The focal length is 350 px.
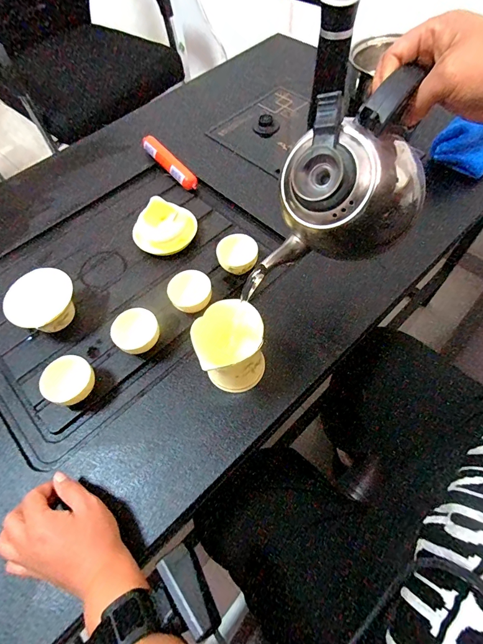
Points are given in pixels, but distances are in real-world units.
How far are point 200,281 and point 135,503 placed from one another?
0.280m

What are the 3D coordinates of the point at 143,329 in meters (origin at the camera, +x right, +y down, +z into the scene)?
(-0.127, 0.010, 0.451)

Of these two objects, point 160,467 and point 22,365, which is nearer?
point 160,467

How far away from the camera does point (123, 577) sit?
30.4 centimetres

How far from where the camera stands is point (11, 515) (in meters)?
0.345

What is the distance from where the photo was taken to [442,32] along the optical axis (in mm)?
261

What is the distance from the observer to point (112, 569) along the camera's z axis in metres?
0.307

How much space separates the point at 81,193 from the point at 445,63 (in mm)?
602

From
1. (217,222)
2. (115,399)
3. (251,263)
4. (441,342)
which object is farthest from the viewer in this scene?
(441,342)

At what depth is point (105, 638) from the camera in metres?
0.267

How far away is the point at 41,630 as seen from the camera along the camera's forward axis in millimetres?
336

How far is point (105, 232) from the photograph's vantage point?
0.601 metres

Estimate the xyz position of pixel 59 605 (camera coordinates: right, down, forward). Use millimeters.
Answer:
(-181, 281, 347)

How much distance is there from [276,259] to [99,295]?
1.008ft

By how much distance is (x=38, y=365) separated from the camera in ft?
1.569

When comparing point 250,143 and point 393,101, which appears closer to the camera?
point 393,101

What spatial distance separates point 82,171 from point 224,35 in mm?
845

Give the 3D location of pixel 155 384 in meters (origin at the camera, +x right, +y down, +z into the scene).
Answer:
(-0.112, 0.082, 0.458)

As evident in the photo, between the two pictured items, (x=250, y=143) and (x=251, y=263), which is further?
(x=250, y=143)

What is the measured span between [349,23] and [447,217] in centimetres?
34.5

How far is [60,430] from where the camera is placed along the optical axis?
0.437 metres

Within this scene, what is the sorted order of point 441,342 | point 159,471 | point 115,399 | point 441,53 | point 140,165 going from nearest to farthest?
point 441,53 → point 159,471 → point 115,399 → point 140,165 → point 441,342

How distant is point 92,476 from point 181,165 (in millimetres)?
523
